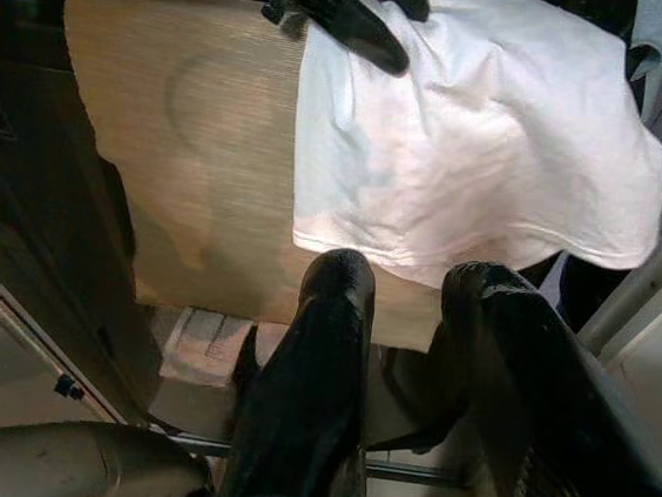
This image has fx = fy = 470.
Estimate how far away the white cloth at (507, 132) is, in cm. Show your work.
True size ≈ 22.4 cm
Opposite edges: (296, 127), (652, 136)
Apparent size = sqrt((652 - 296)^2 + (136 - 127)^2) = 356 px
Distance from the camera = focal length * true size / apparent size = 470 * 22.4 / 356 = 29.6 cm
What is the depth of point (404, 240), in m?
0.36
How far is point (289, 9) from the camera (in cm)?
26.2
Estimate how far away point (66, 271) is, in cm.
51.6
